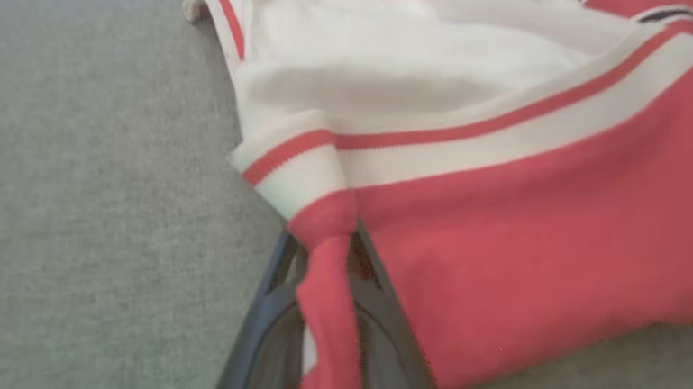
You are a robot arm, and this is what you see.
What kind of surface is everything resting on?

It's a plain grey surface that looks like woven fabric.

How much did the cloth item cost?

The photo can't show what it cost.

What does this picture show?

A dark gripper is at a red and white piece of fabric with striped bands, which looks like a garment, lying on a grey surface.

I need the actual distance from the red garment @ column 323, row 334 to the spot at column 95, row 174, not the on-screen one. Round it.

8 cm.

